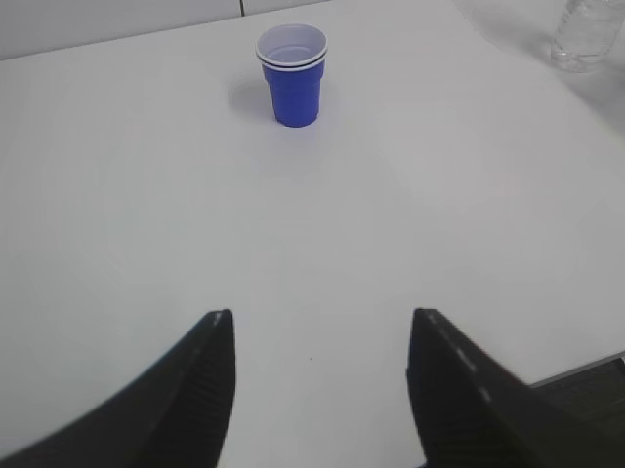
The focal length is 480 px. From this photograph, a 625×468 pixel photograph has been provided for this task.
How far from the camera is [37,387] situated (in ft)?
1.16

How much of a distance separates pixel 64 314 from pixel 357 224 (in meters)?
0.26

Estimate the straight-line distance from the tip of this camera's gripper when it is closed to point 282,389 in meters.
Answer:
0.24

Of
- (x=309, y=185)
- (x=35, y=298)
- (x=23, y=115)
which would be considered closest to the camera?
(x=35, y=298)

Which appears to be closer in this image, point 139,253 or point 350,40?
point 139,253

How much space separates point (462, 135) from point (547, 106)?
10.9cm

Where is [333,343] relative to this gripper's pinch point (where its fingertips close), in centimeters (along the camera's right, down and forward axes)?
(1.4, 6.4, 24.6)

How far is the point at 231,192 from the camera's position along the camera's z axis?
0.47m

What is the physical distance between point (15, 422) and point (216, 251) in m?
0.19

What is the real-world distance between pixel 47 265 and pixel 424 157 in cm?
36.6

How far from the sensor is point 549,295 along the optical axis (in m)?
0.39

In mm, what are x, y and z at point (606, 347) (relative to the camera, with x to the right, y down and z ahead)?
(217, 96, 358)

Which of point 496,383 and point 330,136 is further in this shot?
point 330,136

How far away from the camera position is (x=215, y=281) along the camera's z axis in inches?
15.91

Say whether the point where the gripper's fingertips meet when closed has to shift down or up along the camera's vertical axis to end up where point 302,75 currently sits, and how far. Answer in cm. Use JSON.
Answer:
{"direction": "up", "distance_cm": 17.1}

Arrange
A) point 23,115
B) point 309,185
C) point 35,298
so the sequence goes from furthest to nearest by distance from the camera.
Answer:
1. point 23,115
2. point 309,185
3. point 35,298

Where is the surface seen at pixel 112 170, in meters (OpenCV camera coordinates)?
(-0.204, -0.049, 0.493)

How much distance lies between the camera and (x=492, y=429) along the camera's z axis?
7.0cm

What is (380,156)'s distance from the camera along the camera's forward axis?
1.618 feet

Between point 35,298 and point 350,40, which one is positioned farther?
point 350,40

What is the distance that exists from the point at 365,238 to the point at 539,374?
169 millimetres

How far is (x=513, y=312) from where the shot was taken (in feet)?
1.24

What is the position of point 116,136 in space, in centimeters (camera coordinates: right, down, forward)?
(-21.3, -8.8, 52.5)

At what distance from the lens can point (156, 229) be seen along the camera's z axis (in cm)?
44.2

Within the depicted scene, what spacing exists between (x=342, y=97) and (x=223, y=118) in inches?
5.45

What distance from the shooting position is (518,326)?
0.37m

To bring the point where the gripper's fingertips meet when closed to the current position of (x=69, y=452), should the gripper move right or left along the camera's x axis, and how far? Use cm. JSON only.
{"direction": "left", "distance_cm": 3.4}
